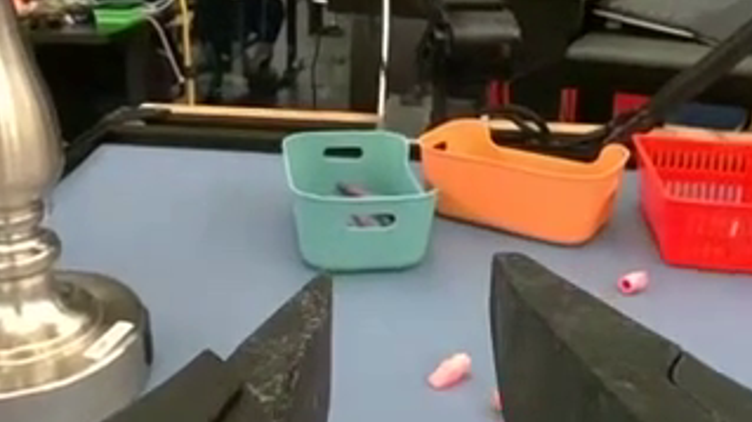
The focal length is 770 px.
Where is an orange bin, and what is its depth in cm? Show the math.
Location: (533, 194)
Edges: (423, 165), (615, 199)
Span in pixels = √((615 − 423)² + (199 − 165)²) = 195 px
Actual span ≈ 14.7 cm
Depth = focal length × actual span / span in pixels = 770 × 14.7 / 195 = 58.0 cm
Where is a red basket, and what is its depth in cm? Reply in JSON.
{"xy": [736, 211], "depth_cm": 50.8}
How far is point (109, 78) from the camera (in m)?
2.406
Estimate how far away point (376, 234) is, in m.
0.514
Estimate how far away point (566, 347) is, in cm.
7.8
